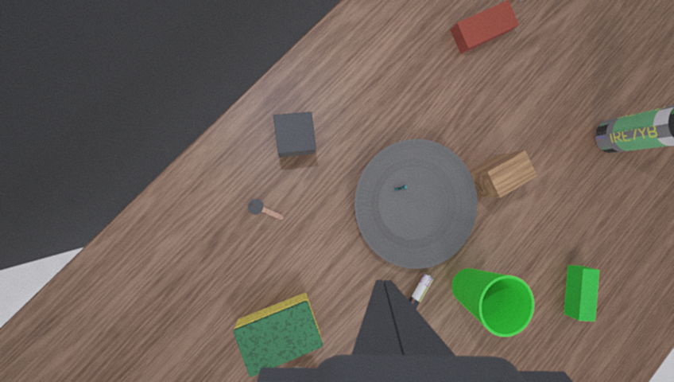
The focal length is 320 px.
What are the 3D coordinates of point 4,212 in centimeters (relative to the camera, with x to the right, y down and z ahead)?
(-65.8, 4.3, 62.5)

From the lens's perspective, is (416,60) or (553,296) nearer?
(416,60)

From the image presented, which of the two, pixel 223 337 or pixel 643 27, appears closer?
pixel 223 337

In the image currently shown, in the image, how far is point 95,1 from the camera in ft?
1.428

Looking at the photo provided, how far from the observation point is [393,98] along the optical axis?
1.484 ft

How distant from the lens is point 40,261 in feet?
3.905

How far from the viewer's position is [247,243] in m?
0.420

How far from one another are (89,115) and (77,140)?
0.069 m

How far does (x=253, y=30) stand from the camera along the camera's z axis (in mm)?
863

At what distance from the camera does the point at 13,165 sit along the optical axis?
21.57 inches

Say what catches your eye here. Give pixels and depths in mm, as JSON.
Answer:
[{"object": "plate", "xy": [417, 209], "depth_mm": 454}, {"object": "key", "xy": [261, 208], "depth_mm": 420}, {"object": "block", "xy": [295, 134], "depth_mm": 384}, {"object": "sponge", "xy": [277, 334], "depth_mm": 391}, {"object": "bolt", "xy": [400, 188], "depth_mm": 445}, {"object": "battery", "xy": [420, 290], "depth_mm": 444}]

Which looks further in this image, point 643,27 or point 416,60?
point 643,27

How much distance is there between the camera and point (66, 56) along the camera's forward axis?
18.34 inches

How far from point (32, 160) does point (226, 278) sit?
47.1 cm

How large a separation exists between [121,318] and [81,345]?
0.054m

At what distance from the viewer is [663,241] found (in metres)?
0.526

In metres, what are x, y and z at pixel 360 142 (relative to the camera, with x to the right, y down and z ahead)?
(0.033, -0.068, 0.445)

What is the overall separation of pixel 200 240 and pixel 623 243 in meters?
0.652
